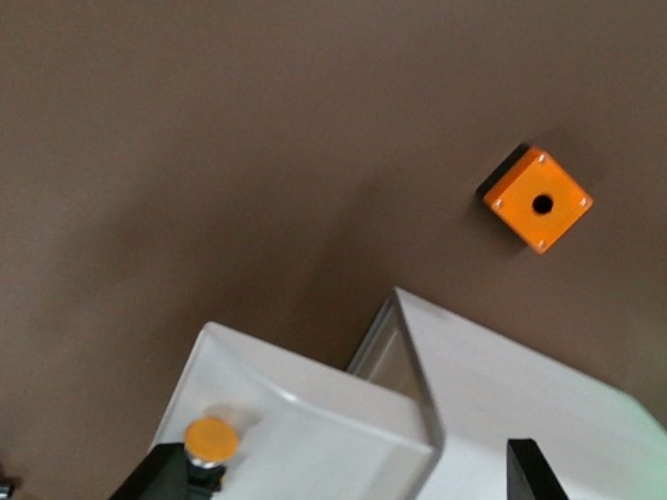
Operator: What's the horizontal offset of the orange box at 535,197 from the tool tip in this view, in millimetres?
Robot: Right 169 millimeters
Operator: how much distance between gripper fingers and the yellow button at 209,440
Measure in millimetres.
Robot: 212 millimeters
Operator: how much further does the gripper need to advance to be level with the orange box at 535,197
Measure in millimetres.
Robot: 397 millimeters
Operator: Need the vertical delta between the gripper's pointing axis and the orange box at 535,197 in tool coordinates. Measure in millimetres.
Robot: Up 70 millimeters
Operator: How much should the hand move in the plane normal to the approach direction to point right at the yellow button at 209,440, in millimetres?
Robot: Left 97 millimeters / down 79 millimeters
